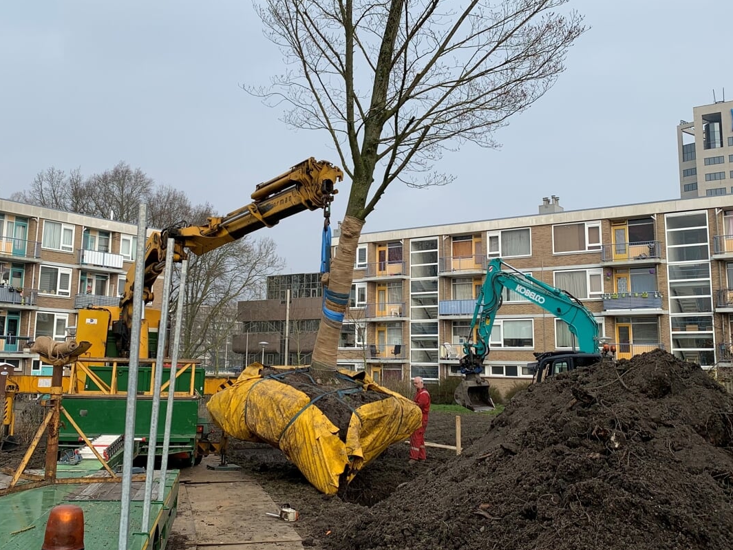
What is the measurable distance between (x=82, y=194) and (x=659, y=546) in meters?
43.5

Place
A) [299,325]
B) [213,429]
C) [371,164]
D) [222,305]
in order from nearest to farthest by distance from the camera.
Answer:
[371,164] → [213,429] → [222,305] → [299,325]

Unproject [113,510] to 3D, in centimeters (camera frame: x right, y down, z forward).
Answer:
(-189, 175, 531)

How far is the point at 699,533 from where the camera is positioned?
5.17 m

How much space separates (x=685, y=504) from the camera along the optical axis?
5448 millimetres

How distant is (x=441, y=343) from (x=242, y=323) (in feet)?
78.2

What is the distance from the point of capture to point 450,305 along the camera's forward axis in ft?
139

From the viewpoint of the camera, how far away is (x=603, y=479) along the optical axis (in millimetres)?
5896

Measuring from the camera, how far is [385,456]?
44.2 ft

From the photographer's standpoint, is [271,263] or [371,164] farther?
[271,263]

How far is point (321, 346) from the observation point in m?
12.7

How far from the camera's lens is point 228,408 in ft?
37.0

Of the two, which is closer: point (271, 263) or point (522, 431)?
point (522, 431)

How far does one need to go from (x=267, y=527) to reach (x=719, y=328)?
32.3 meters

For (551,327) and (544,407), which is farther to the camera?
(551,327)

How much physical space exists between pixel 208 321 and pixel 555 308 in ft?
73.3

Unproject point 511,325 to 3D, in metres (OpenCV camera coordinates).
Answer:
(8.03, 2.81, 39.83)

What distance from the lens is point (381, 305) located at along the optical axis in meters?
46.5

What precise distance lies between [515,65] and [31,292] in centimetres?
3379

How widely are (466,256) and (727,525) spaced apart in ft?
125

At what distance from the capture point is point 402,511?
7.52m

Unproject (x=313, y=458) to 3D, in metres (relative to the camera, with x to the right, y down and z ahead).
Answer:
(-0.71, 2.44, 9.57)

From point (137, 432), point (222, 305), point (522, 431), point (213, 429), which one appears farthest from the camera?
point (222, 305)
